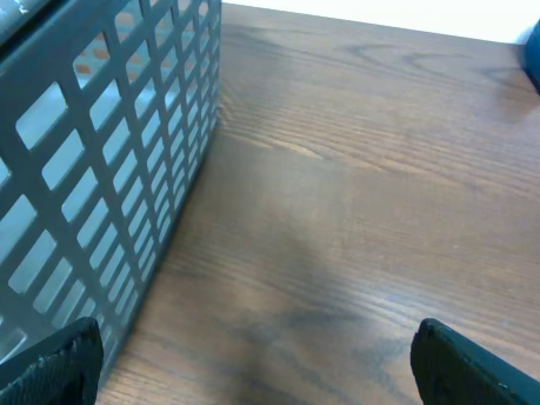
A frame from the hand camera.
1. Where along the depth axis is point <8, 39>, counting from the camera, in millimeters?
90 mm
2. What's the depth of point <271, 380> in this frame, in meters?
0.296 m
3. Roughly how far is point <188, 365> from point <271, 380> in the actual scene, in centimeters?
6.6 cm
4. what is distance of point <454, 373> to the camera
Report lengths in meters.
0.076 m
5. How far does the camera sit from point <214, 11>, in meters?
0.302 m
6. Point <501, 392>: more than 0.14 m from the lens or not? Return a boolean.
false
